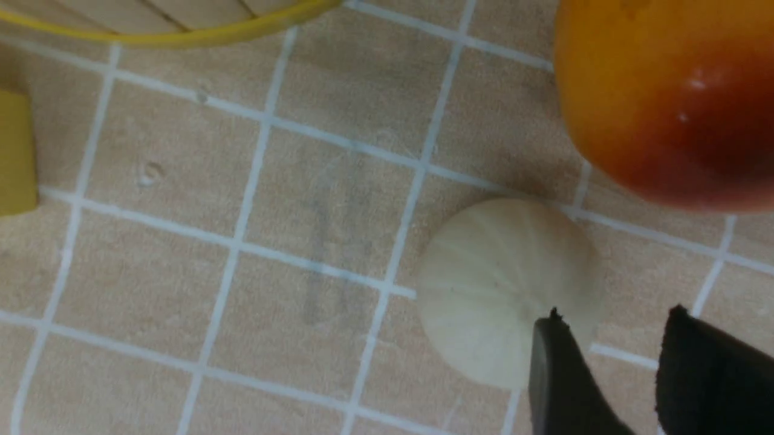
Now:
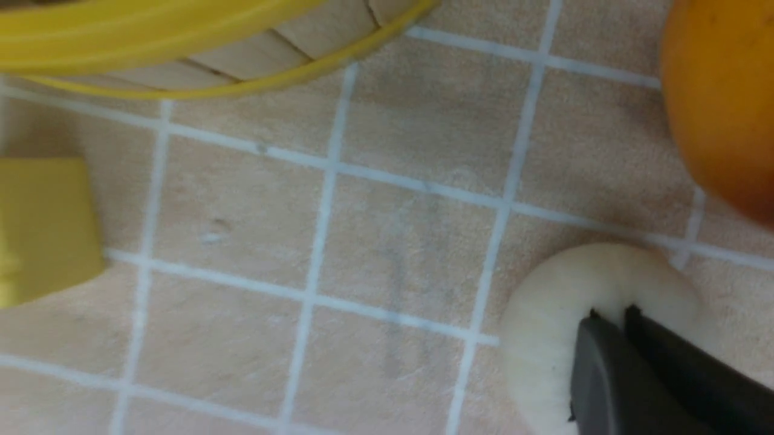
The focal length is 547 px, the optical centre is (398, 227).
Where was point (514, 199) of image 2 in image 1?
[430, 161]
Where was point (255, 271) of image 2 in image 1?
[186, 215]
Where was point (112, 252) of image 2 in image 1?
[47, 190]
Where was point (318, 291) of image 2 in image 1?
[245, 239]
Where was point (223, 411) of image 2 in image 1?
[142, 352]
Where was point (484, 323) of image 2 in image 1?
[397, 275]
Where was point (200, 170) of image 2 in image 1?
[141, 115]
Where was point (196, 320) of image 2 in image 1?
[124, 260]
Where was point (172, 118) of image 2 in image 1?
[119, 64]
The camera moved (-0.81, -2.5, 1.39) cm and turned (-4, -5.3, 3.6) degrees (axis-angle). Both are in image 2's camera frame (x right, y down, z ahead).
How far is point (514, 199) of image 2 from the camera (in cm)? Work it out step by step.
Same point in image 1: (430, 161)
Lens distortion: small
With the camera's turn undone = (430, 161) rotated by (4, 5.3, -3.6) degrees = (476, 118)
Shift in y = 118 − 199 = -81 px
Pixels from centre = 118 − 227 = -109 px
Depth = (focal length × move down − pixels from centre × move ahead) / shift = (547 × (-2.5) − (-109) × 1.39) / (-81) = (-1367.5 − (-151.51)) / (-81) = -1215.99 / (-81) = 15.0 cm
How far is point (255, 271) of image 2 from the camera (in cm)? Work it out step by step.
Same point in image 1: (186, 215)
Lens distortion: small
With the camera's turn undone = (186, 215) rotated by (4, 5.3, -3.6) degrees = (240, 189)
Shift in y = 189 − 271 = -82 px
Pixels from centre = 189 − 227 = -38 px
Depth = (focal length × move down − pixels from centre × move ahead) / shift = (547 × (-2.5) − (-38) × 1.39) / (-82) = (-1367.5 − (-52.82)) / (-82) = -1314.68 / (-82) = 16.0 cm
